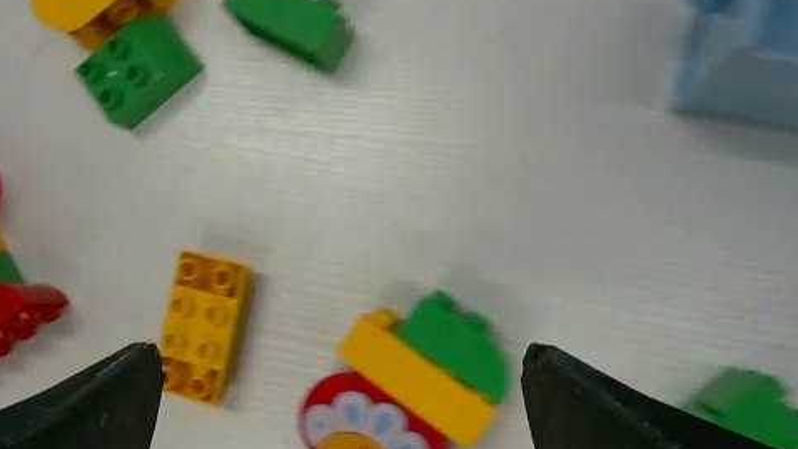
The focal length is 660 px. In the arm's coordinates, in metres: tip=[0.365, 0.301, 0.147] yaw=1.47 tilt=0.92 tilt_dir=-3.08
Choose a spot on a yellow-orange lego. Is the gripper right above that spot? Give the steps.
Yellow-orange lego: at (207, 299)
Where the gripper would land: (398, 333)
Gap right in the picture ≈ -0.084 m
Gap up in the picture ≈ 0.014 m
Picture right, in the arm's axes = (cos(yaw), sin(yaw)) = (cos(1.47), sin(1.47)) = (0.101, 0.995)
Picture up, in the arm's axes = (-sin(yaw), cos(yaw)) = (-0.995, 0.101)
Move = gap right · picture right + gap up · picture up = -0.084 · (0.101, 0.995) + 0.014 · (-0.995, 0.101) = (-0.022, -0.082) m
New position = tip + move = (0.365, 0.301) + (-0.022, -0.082) = (0.343, 0.219) m
Length of the move = √((-0.022)² + (-0.082)²) = 0.085 m
Lined up (within 0.02 m)? 0.085 ≥ 0.02, so no
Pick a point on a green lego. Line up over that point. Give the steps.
Green lego: at (146, 62)
Where the gripper would land: (398, 333)
Gap right in the picture ≈ -0.112 m
Gap up in the picture ≈ 0.118 m
Picture right, in the arm's axes = (cos(yaw), sin(yaw)) = (cos(1.47), sin(1.47)) = (0.101, 0.995)
Picture up, in the arm's axes = (-sin(yaw), cos(yaw)) = (-0.995, 0.101)
Move = gap right · picture right + gap up · picture up = -0.112 · (0.101, 0.995) + 0.118 · (-0.995, 0.101) = (-0.129, -0.100) m
New position = tip + move = (0.365, 0.301) + (-0.129, -0.100) = (0.236, 0.201) m
Length of the move = √((-0.129)² + (-0.100)²) = 0.163 m
Lined up already (within 0.02 m)? 0.163 ≥ 0.02, so no
